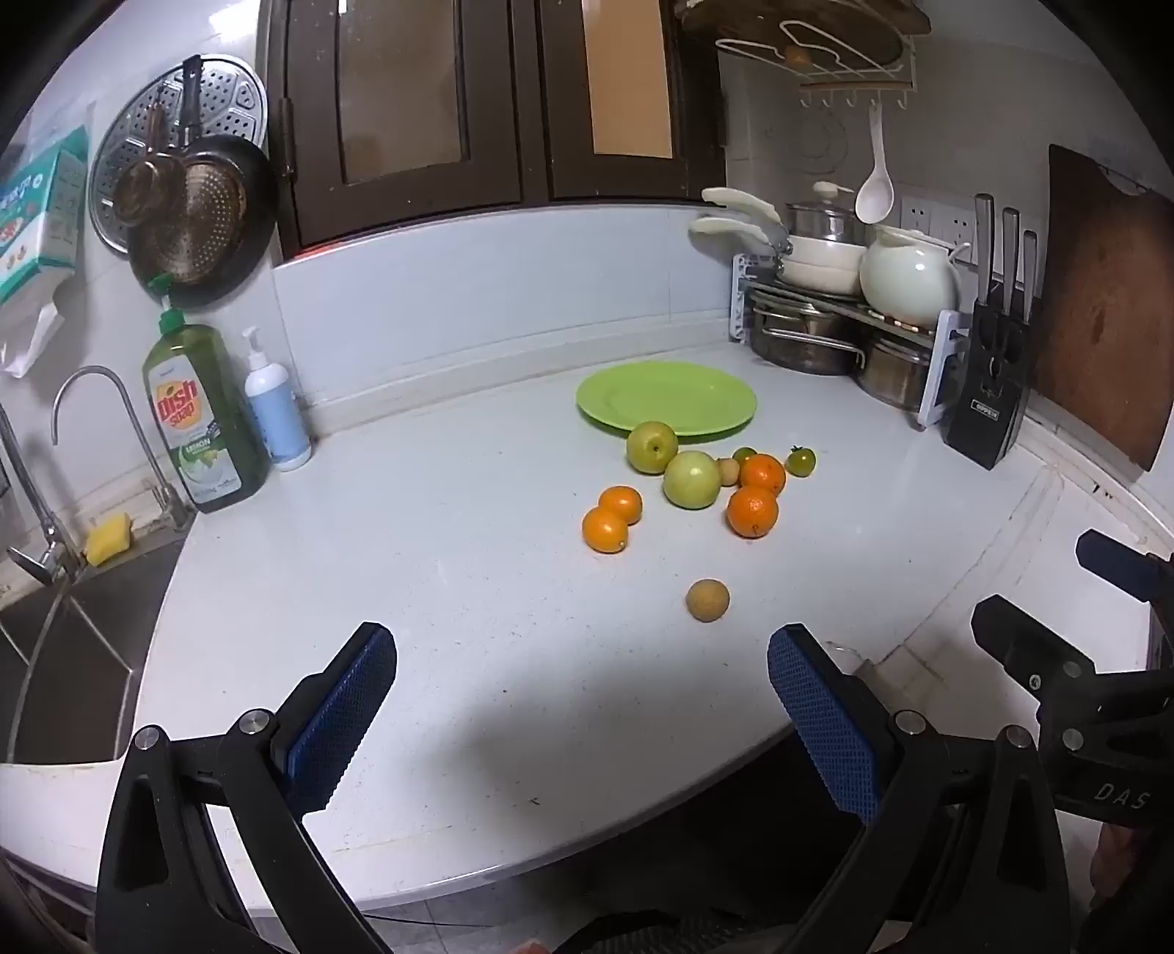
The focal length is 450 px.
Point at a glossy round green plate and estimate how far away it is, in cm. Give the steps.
Position in the image: (695, 398)
Endpoints: (576, 394), (755, 402)
Span in the image = sqrt((755 - 576)^2 + (402 - 394)^2) = 179 px
Physical span ≈ 22.3 cm
Distance = focal length * physical span / span in the image = 450 * 22.3 / 179 = 56.1 cm
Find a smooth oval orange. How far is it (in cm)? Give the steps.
Position in the image: (752, 511)
Endpoints: (752, 486), (752, 538)
Span in the image = 538 - 486 = 52 px
Physical span ≈ 4.0 cm
Distance = focal length * physical span / span in the image = 450 * 4.0 / 52 = 34.6 cm
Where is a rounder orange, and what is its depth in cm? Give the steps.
Position in the image: (605, 531)
Endpoints: (582, 529), (627, 529)
Span in the image = 627 - 582 = 45 px
Physical span ≈ 3.4 cm
Distance = focal length * physical span / span in the image = 450 * 3.4 / 45 = 34.0 cm
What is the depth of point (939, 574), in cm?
28.7
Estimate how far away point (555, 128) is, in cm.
52.5
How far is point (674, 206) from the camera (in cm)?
62.1
